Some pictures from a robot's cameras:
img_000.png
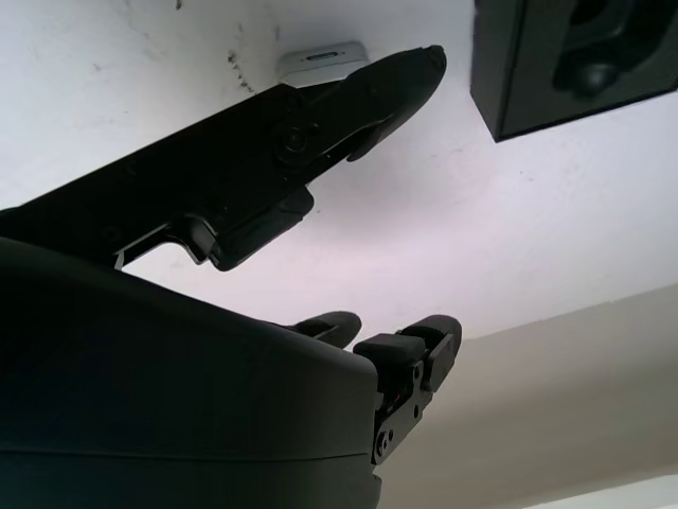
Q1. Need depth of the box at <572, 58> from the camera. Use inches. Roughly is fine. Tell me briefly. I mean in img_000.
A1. Looks like 7 in.

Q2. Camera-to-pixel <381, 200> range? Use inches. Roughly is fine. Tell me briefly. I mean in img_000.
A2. Roughly 12 in.

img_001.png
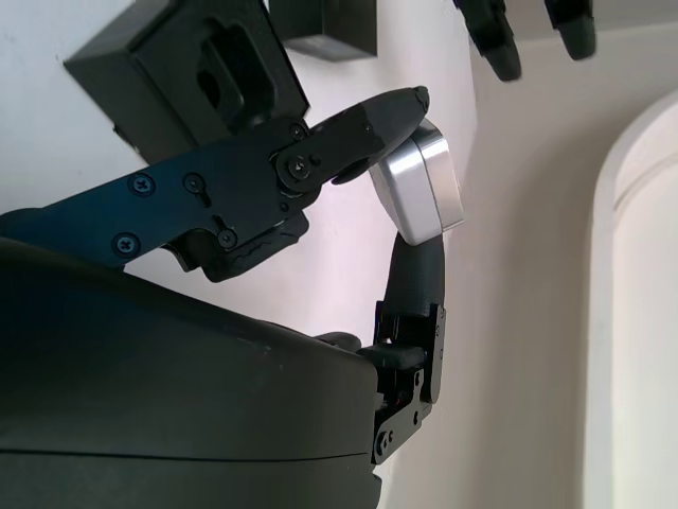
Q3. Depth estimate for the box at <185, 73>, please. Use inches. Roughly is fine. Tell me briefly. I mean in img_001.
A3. 7 in or so.

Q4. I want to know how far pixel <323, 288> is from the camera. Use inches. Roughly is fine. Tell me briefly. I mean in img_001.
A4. Looks like 15 in.

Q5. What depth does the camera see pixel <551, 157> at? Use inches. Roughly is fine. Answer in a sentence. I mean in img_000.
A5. Its depth is about 12 in.

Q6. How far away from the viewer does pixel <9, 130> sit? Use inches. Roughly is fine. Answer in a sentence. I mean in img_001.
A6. Its depth is about 6 in.

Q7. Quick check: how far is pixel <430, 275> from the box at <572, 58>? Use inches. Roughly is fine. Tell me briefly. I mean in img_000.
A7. Around 11 in, point to point.

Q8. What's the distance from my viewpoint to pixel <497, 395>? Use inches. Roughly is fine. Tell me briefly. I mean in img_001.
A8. 41 in, roughly.

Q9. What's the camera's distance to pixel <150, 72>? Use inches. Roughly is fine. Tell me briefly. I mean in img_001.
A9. About 6 in from the camera.

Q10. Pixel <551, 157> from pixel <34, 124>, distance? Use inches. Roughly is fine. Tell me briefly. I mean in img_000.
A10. 12 in or so.

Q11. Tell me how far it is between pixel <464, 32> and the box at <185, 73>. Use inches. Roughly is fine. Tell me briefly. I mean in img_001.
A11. Estimated: 33 in.

